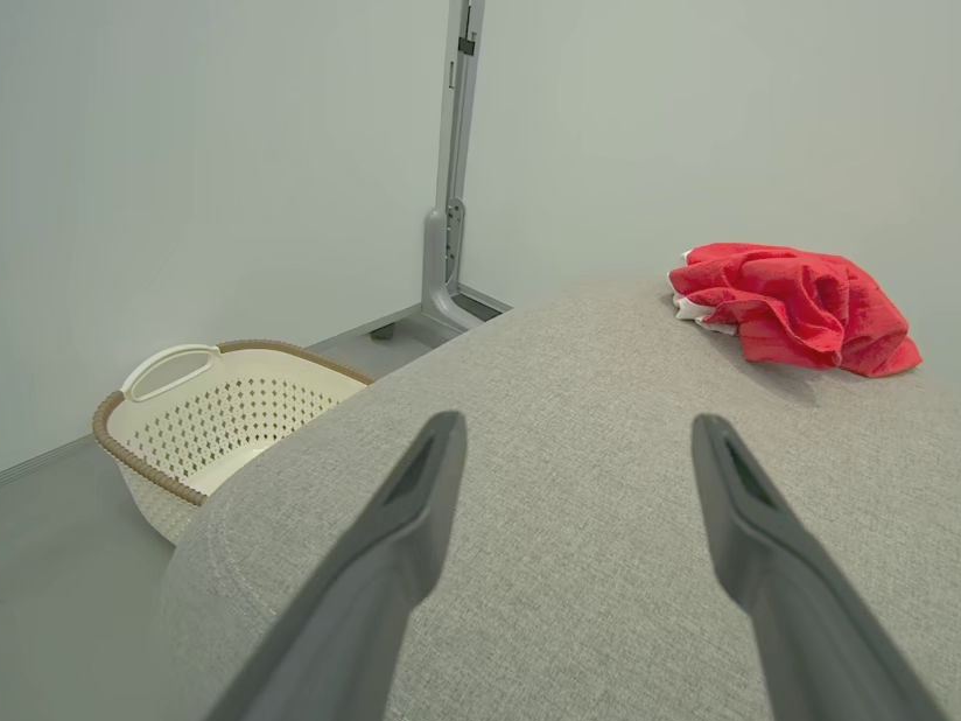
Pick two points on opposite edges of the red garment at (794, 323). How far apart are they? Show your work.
Physical span ~ 7.6 cm
Opposite edges: (789, 363), (804, 252)
Apparent span = sqrt((804 - 789)**2 + (363 - 252)**2) = 112 px
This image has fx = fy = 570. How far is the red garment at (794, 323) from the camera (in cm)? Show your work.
Depth = focal length * physical span / apparent span = 570 * 7.6 / 112 = 38.7 cm
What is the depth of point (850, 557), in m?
0.274
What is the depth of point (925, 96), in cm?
65.0
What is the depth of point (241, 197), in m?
0.661
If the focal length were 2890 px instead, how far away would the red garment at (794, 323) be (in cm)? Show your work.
Depth = focal length * physical span / apparent span = 2890 * 7.6 / 112 = 196.1 cm
